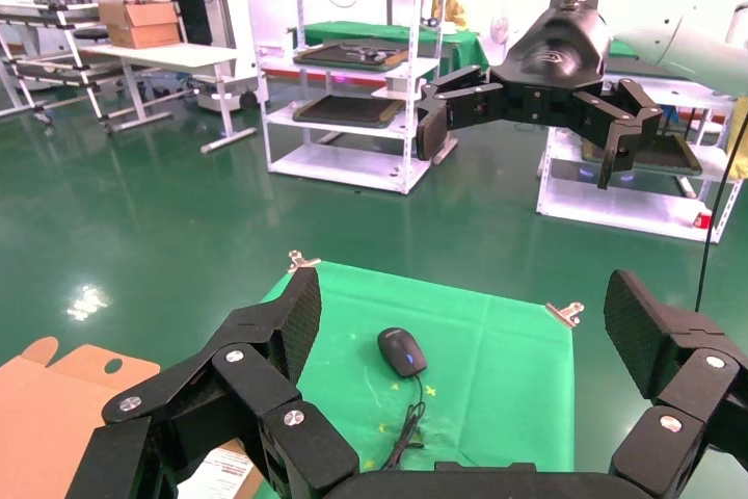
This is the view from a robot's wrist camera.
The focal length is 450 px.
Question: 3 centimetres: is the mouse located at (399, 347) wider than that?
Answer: Yep.

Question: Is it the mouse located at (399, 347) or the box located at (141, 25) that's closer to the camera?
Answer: The mouse.

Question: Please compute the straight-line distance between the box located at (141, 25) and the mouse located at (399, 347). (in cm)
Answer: Approximately 362.9 centimetres.

